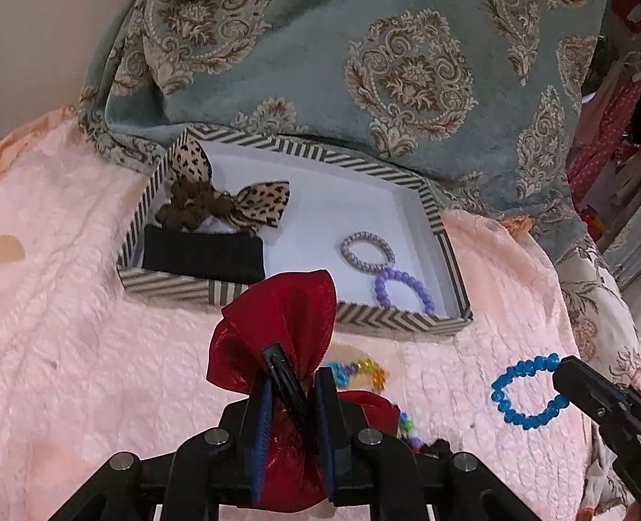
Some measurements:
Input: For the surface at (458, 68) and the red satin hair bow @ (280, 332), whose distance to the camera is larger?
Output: the surface at (458, 68)
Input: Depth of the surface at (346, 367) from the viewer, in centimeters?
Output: ~24.1 centimeters
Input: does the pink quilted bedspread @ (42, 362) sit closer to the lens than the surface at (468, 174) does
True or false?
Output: true
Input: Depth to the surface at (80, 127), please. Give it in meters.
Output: ~0.309 meters
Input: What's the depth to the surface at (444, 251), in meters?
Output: ~0.352 meters
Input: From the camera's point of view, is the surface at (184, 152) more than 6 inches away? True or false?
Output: true
